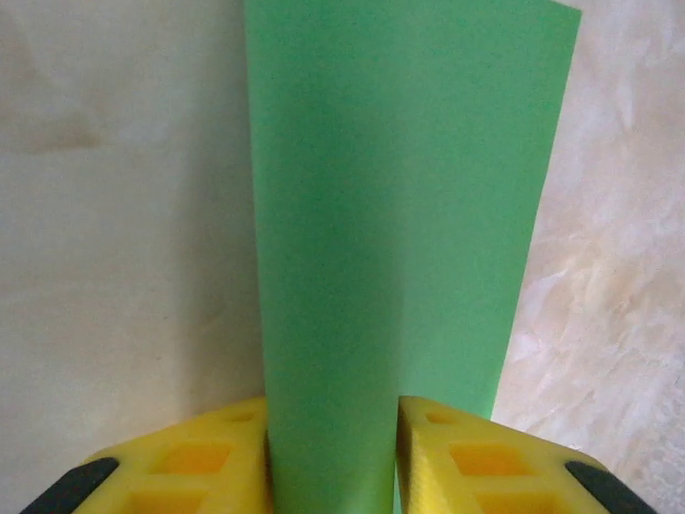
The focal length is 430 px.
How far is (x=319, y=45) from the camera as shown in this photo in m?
0.062

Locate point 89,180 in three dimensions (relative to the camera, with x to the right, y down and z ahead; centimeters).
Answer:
(-3.6, -1.1, 6.1)

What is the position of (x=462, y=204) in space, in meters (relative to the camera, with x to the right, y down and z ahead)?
(0.027, -0.012, 0.099)

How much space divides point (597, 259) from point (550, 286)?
0.090 ft

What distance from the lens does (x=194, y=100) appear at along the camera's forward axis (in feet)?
0.216

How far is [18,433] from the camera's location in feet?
0.216

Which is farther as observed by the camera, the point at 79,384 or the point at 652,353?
the point at 652,353

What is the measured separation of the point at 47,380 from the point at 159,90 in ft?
0.157

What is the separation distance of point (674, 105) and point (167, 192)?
0.172 metres

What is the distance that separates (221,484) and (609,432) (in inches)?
8.98

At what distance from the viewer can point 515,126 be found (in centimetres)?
10.5

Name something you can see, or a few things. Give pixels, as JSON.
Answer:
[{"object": "green sheet", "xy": [399, 211]}]

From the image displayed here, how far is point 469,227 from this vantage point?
0.103 meters

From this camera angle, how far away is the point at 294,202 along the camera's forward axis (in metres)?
0.066

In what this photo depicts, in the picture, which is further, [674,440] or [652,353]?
[674,440]

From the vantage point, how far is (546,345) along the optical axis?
5.99 inches

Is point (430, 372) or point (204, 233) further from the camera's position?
point (430, 372)

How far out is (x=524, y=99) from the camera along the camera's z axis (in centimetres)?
10.4
